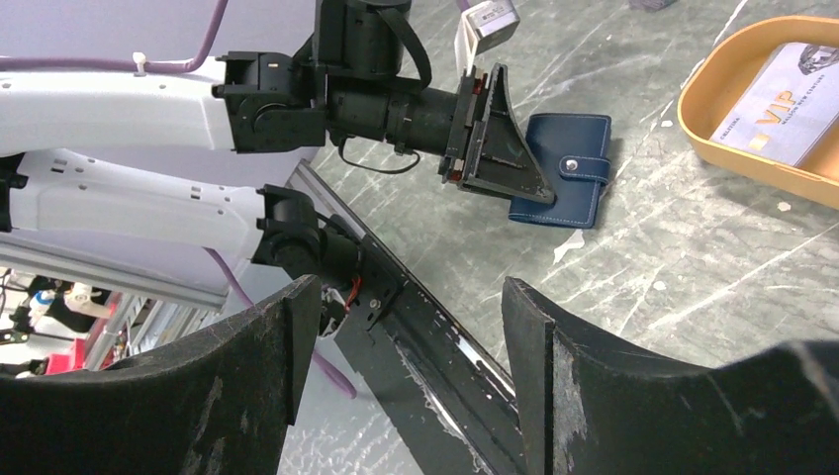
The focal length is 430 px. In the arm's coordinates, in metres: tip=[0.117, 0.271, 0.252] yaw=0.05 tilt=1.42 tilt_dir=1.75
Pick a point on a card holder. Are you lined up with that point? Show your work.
Card holder: at (569, 138)
Where the gripper would land if it went straight down: (629, 384)
Error right in the image ≈ 0.003 m
Error up in the image ≈ 0.209 m
Image right, in the arm's axes = (cos(yaw), sin(yaw)) = (cos(0.05), sin(0.05)) = (0.999, 0.050)
Image up, in the arm's axes = (-sin(yaw), cos(yaw)) = (-0.050, 0.999)
Move = error right × image right + error up × image up = 0.003 × (0.999, 0.050) + 0.209 × (-0.050, 0.999) = (-0.007, 0.209) m
New position = tip + move = (0.117, 0.271) + (-0.007, 0.209) = (0.110, 0.480) m
Distance to move = √((-0.007)² + 0.209²) = 0.209 m
Lined up (within 0.02 m)? 0.209 ≥ 0.02, so no
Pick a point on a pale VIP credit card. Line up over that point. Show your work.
Pale VIP credit card: at (782, 116)
Where the gripper would land if it went straight down: (629, 384)
Error right in the image ≈ 0.143 m
Error up in the image ≈ 0.153 m
Image right, in the arm's axes = (cos(yaw), sin(yaw)) = (cos(0.05), sin(0.05)) = (0.999, 0.050)
Image up, in the arm's axes = (-sin(yaw), cos(yaw)) = (-0.050, 0.999)
Move = error right × image right + error up × image up = 0.143 × (0.999, 0.050) + 0.153 × (-0.050, 0.999) = (0.135, 0.160) m
New position = tip + move = (0.117, 0.271) + (0.135, 0.160) = (0.252, 0.431) m
Distance to move = √(0.135² + 0.160²) = 0.209 m
Lined up before the move (within 0.02 m)? 0.209 ≥ 0.02, so no
